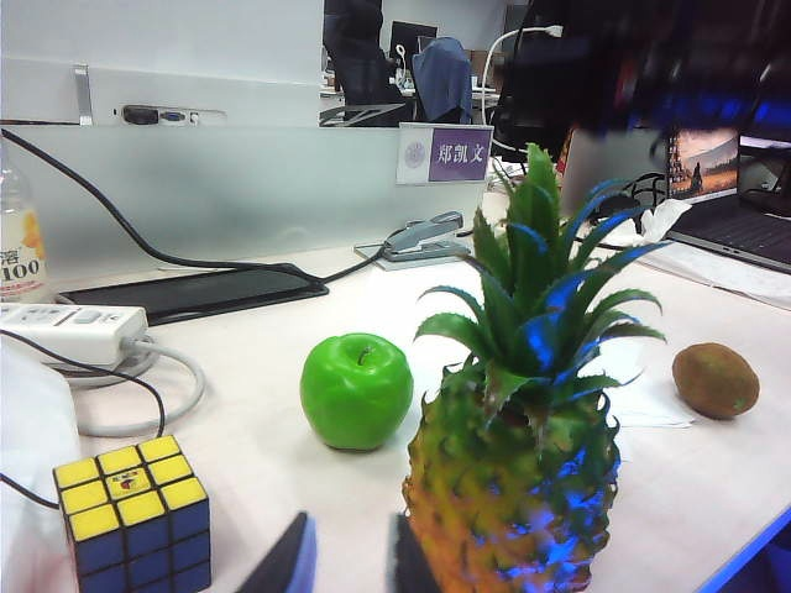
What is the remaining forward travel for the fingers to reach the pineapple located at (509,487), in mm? about 105 millimetres
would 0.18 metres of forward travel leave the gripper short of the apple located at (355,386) yes
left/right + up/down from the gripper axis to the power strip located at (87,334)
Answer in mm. left: 236 millimetres / down: 152 millimetres
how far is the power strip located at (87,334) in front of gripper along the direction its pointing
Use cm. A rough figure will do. about 29 centimetres
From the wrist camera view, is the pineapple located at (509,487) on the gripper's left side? no
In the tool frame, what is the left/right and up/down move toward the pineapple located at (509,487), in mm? right: 52 millimetres / down: 106 millimetres
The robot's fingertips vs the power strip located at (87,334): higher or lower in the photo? lower
